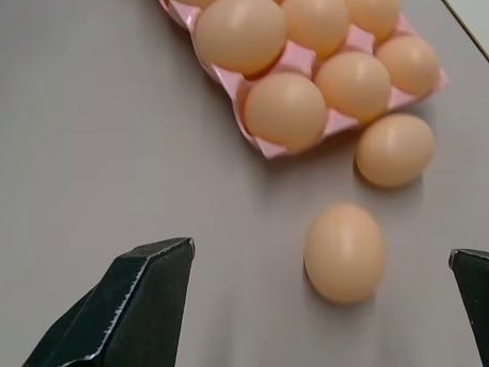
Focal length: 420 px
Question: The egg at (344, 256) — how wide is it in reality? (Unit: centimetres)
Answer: About 3.8 centimetres

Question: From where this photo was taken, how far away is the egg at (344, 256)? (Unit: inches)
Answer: About 7.3 inches

